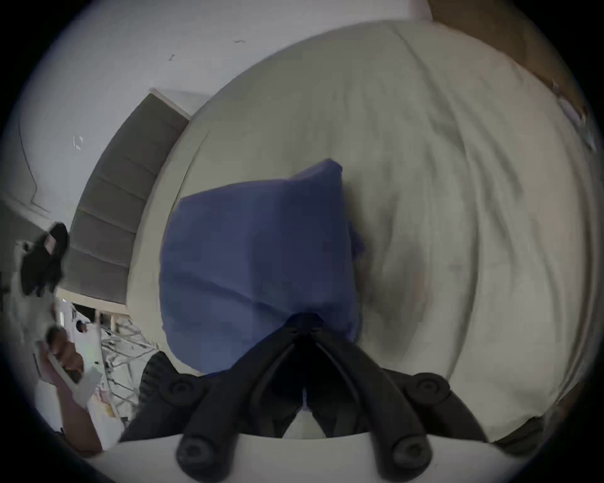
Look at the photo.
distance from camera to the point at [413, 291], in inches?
From where the picture was taken, the point at [413, 291] is about 3 inches away.
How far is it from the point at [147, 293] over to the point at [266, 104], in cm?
The distance of the point at [147, 293] from the point at [266, 104] is about 45 centimetres.
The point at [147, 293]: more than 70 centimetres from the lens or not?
no
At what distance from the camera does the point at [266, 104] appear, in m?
The distance between the lens and the point at [266, 104] is 0.23 metres.
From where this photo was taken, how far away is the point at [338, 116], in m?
Seen from the camera, the point at [338, 116] lies at a depth of 0.15 metres.
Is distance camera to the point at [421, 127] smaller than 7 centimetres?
no
